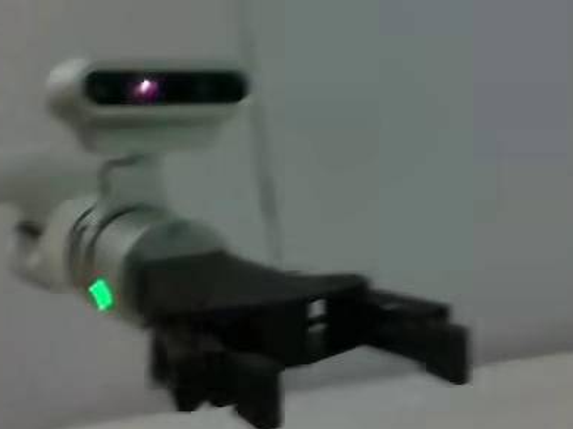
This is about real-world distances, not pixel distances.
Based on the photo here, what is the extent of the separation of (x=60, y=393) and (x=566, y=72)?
0.548m

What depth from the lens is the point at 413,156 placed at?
81.4cm

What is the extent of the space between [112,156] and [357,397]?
0.433m

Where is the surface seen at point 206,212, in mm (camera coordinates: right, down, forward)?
(-73, -2, 807)

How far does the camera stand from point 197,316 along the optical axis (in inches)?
15.32

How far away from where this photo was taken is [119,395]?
32.88 inches

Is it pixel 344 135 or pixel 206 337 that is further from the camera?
pixel 344 135

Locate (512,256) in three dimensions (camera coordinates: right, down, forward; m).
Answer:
(0.214, 0.040, 0.845)

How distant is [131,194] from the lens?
1.582 feet

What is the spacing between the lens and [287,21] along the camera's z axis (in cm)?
77.3

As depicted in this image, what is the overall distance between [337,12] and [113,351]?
369mm

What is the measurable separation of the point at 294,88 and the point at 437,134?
0.454 ft

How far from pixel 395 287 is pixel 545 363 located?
0.539 feet

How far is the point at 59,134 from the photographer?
779mm

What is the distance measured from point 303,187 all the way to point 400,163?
9.2cm

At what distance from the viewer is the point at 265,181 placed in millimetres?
806

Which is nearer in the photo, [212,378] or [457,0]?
[212,378]

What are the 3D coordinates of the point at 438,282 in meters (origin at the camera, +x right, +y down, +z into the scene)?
(0.144, 0.065, 0.844)

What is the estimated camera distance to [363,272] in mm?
834

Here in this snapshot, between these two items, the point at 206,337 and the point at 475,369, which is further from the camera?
the point at 475,369

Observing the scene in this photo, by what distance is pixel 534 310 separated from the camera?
33.79 inches
